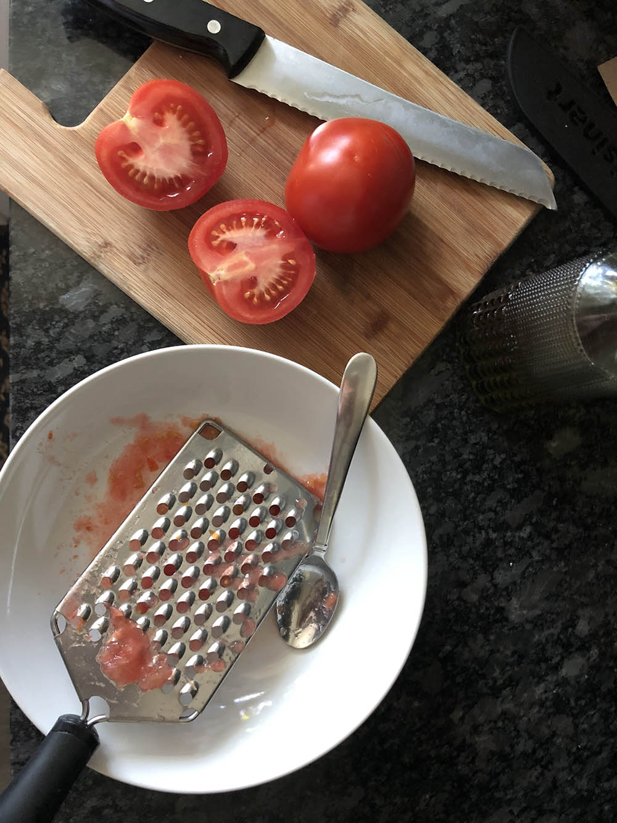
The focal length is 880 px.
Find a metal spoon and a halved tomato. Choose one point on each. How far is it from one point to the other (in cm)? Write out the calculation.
Metal spoon: at (315, 572), depth ≈ 47.5 cm
Halved tomato: at (164, 147), depth ≈ 46.5 cm
Gap in the image plane ≈ 23.9 cm
Depth gap = 47.5 - 46.5 = 1.0 cm
Straight-line distance = √(gap in the image plane² + depth gap²) = √(23.9² + 1.0²) = 23.9 cm
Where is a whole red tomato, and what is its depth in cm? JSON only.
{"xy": [350, 184], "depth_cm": 45.4}
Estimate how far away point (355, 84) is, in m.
0.482
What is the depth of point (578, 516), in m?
0.522
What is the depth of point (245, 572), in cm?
46.8
